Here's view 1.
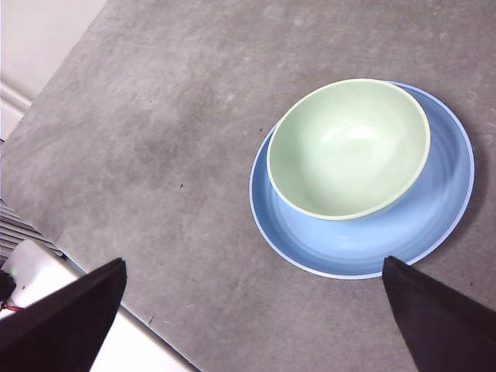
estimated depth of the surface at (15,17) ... 45.0 in
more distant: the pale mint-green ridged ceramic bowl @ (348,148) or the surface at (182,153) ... the surface at (182,153)
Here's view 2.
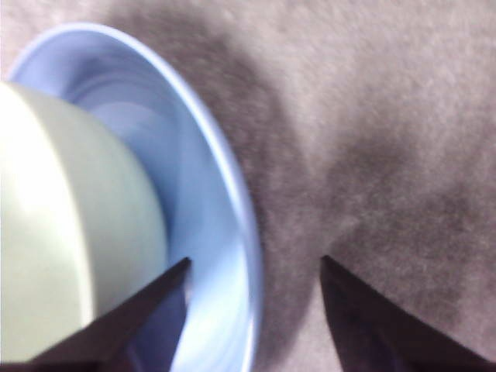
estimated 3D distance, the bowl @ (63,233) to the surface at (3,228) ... 1.0 in
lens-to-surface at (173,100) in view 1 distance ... 20.1 in
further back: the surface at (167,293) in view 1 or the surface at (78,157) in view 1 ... the surface at (78,157) in view 1
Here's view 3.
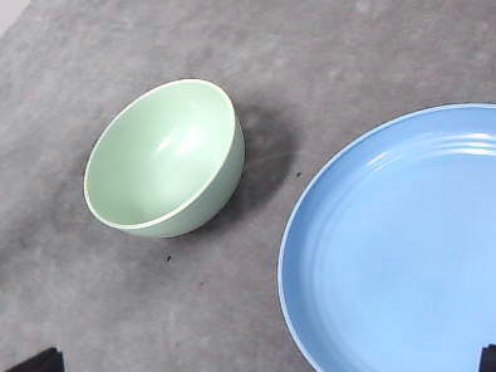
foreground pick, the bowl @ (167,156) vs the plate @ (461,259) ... the plate
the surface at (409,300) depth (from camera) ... 13.1 in
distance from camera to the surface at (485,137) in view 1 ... 12.1 in
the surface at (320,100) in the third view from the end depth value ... 13.4 in
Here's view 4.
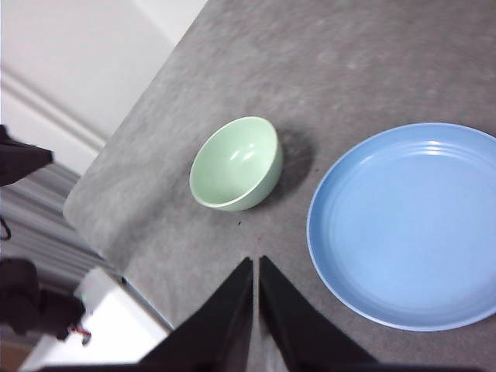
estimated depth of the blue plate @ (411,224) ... 13.1 in
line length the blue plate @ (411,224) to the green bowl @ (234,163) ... 10.1 in
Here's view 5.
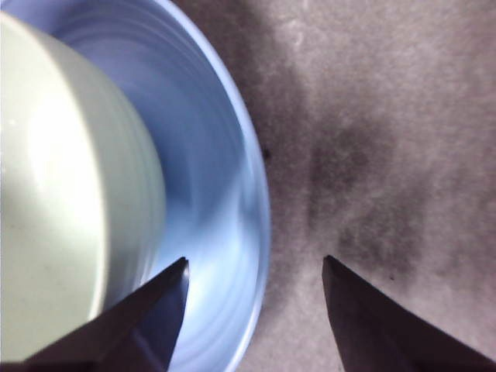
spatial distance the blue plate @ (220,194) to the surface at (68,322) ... 3.0 in
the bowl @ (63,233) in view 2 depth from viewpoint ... 6.9 in
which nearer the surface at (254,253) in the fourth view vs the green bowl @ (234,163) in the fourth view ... the surface at (254,253) in the fourth view
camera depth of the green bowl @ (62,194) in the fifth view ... 6.5 in
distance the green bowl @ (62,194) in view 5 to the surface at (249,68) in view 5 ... 4.1 in
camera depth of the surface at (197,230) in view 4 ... 19.3 in
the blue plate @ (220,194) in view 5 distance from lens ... 5.4 in
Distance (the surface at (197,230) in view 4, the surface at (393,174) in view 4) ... 10.5 in
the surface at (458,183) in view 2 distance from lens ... 3.9 in
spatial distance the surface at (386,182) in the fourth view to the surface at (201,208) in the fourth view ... 10.2 in
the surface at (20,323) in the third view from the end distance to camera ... 18.8 in
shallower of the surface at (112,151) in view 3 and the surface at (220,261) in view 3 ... the surface at (220,261) in view 3
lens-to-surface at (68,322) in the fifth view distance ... 5.2 in
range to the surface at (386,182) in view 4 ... 14.5 in
